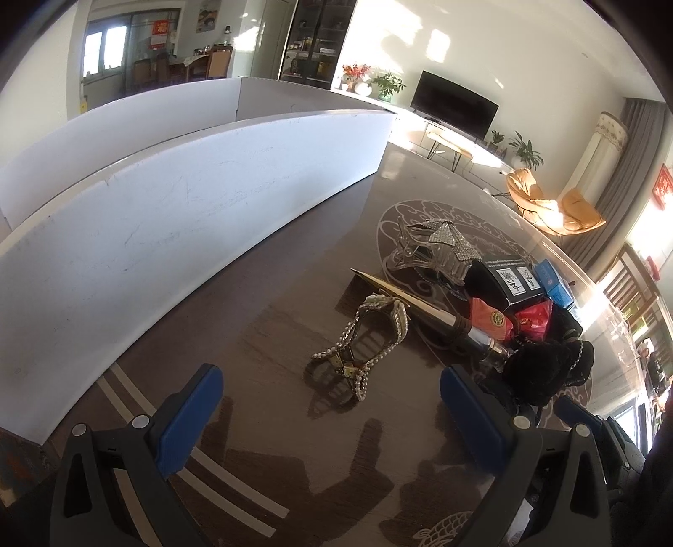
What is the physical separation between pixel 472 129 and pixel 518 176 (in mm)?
896

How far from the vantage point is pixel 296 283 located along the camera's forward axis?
17.2 cm

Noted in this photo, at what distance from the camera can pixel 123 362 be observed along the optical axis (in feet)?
0.351

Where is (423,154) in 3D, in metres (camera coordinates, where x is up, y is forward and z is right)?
(1.446, 2.326, 0.989)

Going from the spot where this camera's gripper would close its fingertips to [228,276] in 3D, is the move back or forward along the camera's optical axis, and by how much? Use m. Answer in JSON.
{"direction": "forward", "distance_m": 0.032}

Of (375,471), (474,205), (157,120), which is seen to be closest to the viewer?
(375,471)

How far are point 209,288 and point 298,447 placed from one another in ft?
0.357

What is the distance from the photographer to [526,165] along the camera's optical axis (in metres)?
1.867

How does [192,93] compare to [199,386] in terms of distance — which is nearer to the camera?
[199,386]

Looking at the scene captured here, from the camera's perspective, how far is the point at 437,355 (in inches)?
6.26

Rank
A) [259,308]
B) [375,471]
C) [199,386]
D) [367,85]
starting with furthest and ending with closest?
[367,85]
[259,308]
[375,471]
[199,386]

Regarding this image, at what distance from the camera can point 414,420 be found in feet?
0.415

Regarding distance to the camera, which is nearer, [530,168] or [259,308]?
[259,308]

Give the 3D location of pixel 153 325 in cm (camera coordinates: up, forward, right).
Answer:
(-2.0, 12.7, -10.4)

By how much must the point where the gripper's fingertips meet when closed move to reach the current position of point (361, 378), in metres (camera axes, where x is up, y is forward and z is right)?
(-0.012, 0.002, 0.018)

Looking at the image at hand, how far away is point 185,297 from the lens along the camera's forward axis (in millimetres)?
144

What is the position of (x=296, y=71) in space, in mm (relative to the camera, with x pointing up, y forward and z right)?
(2802, 2390, -418)

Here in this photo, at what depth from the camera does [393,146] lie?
48.0 centimetres

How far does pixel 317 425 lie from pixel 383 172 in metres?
0.347

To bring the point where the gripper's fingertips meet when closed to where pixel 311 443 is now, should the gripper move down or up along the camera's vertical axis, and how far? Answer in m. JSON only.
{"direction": "down", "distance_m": 0.038}

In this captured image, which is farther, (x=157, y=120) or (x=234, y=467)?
(x=157, y=120)

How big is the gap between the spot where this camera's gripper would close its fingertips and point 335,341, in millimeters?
21

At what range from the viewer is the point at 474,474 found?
107 mm

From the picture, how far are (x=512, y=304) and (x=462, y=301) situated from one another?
4.6 centimetres

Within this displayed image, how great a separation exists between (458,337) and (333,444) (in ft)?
0.361

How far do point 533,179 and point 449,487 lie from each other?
2.431 metres

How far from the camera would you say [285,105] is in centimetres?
34.6
